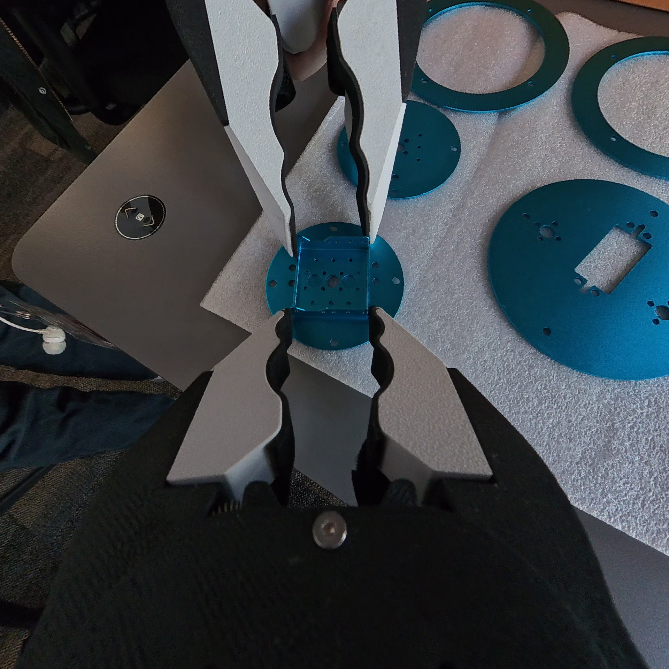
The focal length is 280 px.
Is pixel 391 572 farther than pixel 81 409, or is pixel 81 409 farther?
pixel 81 409

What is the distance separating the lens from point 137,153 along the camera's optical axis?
204mm

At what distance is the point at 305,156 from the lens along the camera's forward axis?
0.620 ft

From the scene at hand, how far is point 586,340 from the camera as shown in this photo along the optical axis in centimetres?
14.6

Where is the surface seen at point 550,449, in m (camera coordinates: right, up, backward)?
(0.105, -0.056, -0.137)

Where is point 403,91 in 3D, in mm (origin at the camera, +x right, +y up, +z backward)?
(31, 107, -124)

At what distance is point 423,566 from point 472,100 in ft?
0.836

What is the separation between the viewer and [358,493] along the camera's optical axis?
139 millimetres

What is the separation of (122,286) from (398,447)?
194 mm

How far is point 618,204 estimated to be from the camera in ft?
0.541

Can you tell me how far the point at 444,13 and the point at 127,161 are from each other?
0.263m

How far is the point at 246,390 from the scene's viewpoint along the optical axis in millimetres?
85

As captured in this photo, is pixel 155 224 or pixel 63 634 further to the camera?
pixel 155 224

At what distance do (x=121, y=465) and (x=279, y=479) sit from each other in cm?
8.7

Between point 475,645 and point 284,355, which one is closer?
point 475,645

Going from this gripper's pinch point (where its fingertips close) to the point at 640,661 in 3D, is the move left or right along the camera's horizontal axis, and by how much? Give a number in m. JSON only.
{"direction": "right", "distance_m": 0.045}

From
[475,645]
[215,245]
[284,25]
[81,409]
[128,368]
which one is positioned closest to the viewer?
[475,645]

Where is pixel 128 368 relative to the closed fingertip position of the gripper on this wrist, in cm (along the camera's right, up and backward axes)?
(-51.0, -9.8, -54.3)

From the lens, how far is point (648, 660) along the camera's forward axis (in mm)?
116

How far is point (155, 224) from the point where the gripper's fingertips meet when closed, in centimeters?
13.7

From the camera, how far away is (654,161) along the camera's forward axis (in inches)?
6.72

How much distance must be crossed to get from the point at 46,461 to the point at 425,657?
2.249 ft

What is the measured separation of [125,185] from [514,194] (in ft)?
0.852

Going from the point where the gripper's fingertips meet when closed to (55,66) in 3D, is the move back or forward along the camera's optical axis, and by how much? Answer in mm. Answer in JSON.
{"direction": "forward", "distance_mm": 393}

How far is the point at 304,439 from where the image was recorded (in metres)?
0.147

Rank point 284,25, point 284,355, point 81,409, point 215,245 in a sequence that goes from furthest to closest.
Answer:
point 81,409, point 215,245, point 284,25, point 284,355

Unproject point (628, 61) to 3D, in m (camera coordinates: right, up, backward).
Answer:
(0.202, 0.188, -0.193)
